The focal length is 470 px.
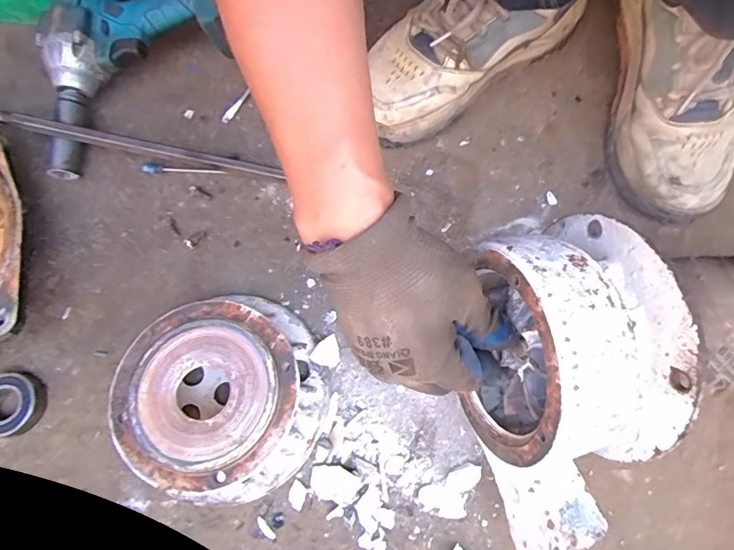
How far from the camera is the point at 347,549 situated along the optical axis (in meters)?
0.369

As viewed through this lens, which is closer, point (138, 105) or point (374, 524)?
point (374, 524)

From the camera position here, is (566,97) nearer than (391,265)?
No

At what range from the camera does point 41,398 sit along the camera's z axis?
42.5 cm

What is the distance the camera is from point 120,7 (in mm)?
485

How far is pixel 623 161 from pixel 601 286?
23.1 centimetres

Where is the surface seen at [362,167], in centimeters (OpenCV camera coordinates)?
(-0.2, -5.6, 24.5)

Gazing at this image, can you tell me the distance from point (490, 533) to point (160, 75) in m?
0.548

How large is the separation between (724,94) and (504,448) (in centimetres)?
34.2

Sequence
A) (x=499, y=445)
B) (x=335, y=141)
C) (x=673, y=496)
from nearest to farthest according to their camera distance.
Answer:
(x=335, y=141) → (x=499, y=445) → (x=673, y=496)

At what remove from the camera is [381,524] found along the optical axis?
14.55 inches

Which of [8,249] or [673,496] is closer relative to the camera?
[673,496]

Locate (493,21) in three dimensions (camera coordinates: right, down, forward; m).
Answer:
(0.109, -0.216, 0.391)

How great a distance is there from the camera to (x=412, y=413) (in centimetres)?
39.3

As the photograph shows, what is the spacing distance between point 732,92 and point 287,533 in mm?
515

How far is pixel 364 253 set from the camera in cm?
24.2

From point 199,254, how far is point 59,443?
0.633 feet

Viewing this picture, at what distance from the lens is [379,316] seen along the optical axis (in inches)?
9.69

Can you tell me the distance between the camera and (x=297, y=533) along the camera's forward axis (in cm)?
37.7

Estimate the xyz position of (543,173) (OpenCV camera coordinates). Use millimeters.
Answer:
(174, -99, 445)

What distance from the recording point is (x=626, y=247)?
27.6cm

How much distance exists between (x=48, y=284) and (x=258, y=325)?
0.745 ft

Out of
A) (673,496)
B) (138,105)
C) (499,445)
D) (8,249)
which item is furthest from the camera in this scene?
(138,105)
